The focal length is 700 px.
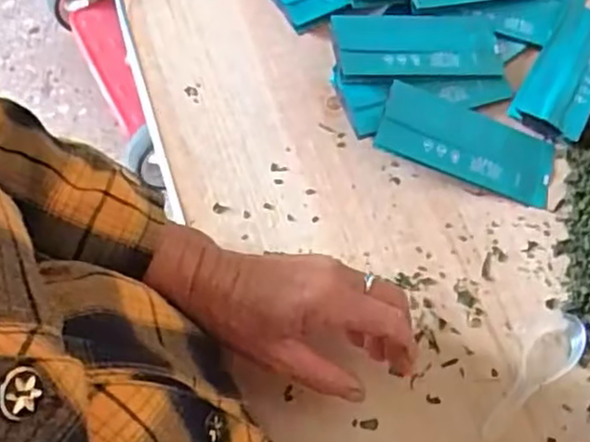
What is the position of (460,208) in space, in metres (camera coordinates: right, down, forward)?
(0.121, -0.009, 0.504)

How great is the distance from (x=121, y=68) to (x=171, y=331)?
3.372 ft

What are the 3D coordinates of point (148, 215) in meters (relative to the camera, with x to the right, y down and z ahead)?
(-0.082, -0.003, 0.392)

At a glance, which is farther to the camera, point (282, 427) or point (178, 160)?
point (178, 160)

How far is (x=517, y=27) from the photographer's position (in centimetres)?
56.2

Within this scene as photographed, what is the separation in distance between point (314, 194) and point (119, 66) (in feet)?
2.934

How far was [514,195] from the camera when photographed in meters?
0.504

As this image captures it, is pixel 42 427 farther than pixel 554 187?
No

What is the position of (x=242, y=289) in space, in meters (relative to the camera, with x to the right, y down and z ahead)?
(-0.028, 0.037, 0.383)

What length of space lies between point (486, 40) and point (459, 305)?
22.0 cm

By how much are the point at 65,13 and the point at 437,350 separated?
1.178 meters

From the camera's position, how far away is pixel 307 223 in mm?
504

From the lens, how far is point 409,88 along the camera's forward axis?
0.516m

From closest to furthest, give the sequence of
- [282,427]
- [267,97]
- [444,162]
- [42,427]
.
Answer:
[42,427]
[282,427]
[444,162]
[267,97]

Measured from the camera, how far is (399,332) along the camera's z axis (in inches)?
15.02

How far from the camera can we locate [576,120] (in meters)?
0.523

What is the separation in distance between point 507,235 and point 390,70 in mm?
150

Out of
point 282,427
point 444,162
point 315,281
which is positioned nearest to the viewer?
point 315,281

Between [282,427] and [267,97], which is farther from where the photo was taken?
[267,97]

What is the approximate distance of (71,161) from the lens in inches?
14.98

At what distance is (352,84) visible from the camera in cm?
51.4

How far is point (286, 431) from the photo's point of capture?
0.442 metres

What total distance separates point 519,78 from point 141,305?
36.8cm
